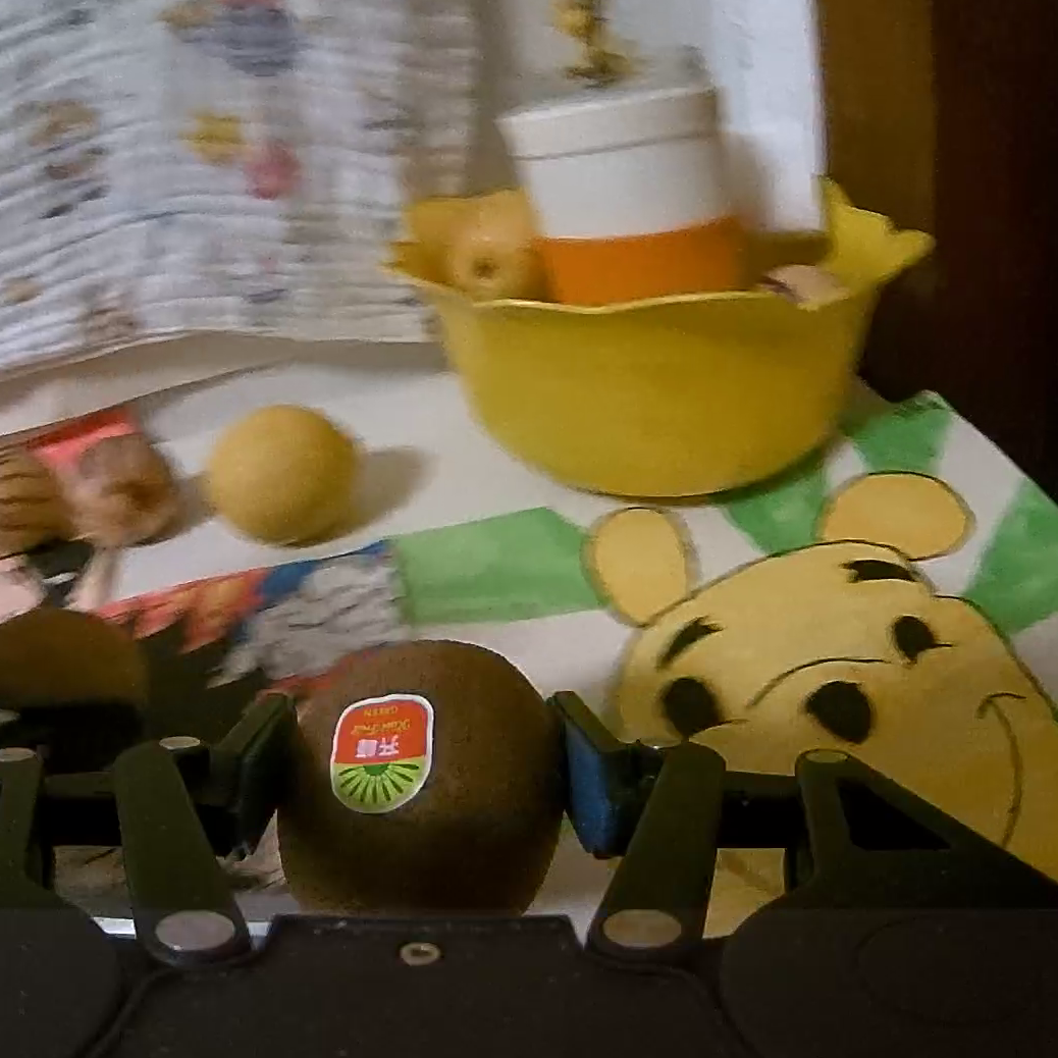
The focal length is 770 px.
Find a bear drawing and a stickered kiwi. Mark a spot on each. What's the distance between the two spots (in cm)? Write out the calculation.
Bear drawing: pixel (861, 723), depth ≈ 18.9 cm
Stickered kiwi: pixel (422, 778), depth ≈ 10.9 cm
Gap across the image ≈ 12.9 cm
Depth gap = 18.9 − 10.9 = 8.0 cm
Straight-line distance = √(gap across the image² + depth gap²) = √(12.9² + 8.0²) = 15.2 cm
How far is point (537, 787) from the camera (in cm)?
11.4
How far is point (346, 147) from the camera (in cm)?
32.0
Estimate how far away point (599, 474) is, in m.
0.279
